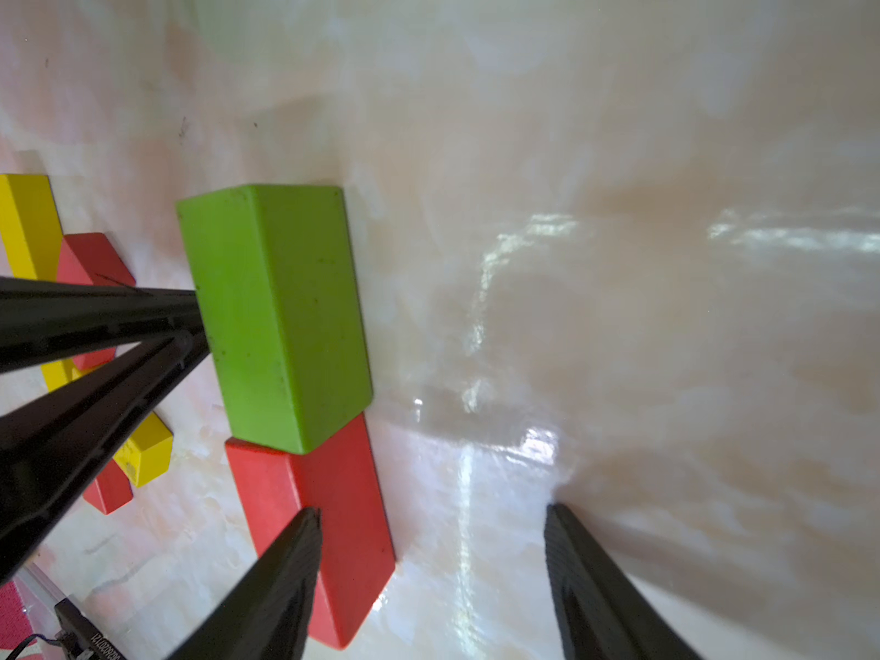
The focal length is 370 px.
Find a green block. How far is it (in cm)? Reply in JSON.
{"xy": [267, 237], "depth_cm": 8.2}
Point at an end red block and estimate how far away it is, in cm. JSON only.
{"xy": [109, 493], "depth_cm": 22.1}
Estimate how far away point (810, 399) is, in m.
0.07
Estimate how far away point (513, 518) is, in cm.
10.6
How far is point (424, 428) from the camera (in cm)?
11.3
